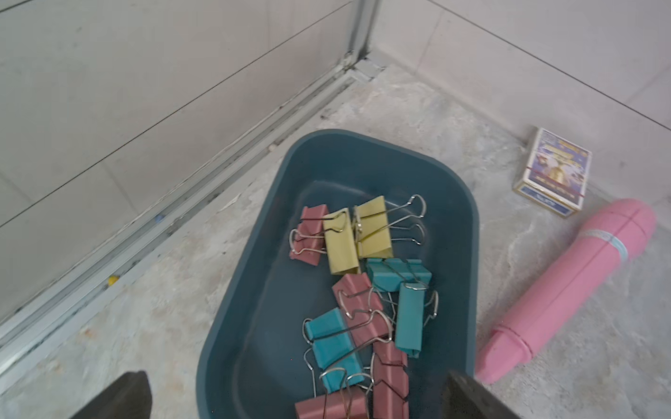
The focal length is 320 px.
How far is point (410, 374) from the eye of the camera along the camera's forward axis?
9.95 inches

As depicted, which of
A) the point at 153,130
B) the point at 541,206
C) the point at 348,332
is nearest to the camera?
the point at 348,332

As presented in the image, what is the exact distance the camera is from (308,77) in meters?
0.413

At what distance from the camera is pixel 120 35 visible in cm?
20.1

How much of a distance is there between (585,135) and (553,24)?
0.391 ft

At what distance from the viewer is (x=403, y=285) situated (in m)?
0.264

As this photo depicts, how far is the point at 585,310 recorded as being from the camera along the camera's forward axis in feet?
0.996

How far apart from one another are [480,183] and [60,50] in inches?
14.64

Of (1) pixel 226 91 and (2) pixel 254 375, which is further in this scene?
(1) pixel 226 91

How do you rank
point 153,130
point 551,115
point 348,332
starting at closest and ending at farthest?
point 348,332 < point 153,130 < point 551,115

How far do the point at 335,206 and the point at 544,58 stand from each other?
279 millimetres

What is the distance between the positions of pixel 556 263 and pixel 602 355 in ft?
0.236

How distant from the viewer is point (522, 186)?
354 mm

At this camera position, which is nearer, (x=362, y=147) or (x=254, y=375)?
(x=254, y=375)

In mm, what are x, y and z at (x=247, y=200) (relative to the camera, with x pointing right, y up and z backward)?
(-87, 8, -305)

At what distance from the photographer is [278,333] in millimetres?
254

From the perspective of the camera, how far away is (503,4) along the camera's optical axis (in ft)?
1.182

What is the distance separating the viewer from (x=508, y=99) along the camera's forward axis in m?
0.406

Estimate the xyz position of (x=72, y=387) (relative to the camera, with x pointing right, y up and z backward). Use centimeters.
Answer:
(-18.9, -12.0, -21.6)

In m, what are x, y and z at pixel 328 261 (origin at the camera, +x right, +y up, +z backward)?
(-0.008, -0.043, -0.287)

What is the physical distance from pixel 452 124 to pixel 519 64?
96 mm

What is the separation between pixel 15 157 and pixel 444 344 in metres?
0.317
